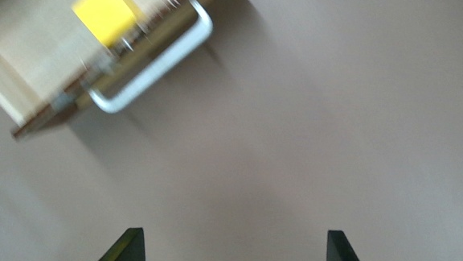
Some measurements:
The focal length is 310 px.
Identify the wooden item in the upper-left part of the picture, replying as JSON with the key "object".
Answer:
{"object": "open drawer"}
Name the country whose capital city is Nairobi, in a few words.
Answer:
Kenya
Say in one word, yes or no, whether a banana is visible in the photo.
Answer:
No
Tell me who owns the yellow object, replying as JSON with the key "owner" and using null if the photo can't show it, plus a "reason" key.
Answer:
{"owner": null, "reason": "The photo can't show who owns the yellow object."}
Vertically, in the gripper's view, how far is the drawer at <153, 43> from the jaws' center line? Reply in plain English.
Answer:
Target offset 130 mm up.
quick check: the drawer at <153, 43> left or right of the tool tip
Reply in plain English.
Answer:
I'd say left.
